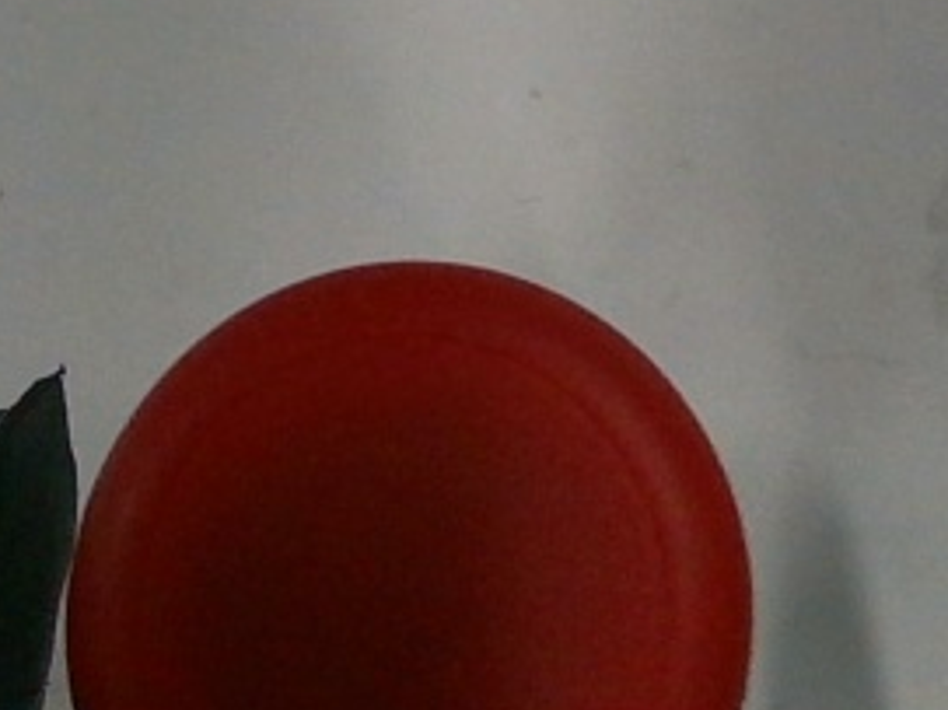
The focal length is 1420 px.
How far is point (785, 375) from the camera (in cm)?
14.6
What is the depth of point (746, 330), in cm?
14.8
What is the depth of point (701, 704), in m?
0.073
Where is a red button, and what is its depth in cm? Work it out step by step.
Location: (411, 592)
Opposite edges: (71, 606), (750, 606)
Size in the image = 750 − 71 = 679 px
Real size ≈ 3.6 cm
Distance from the camera = focal length × real size / size in the image = 1420 × 3.6 / 679 = 7.5 cm
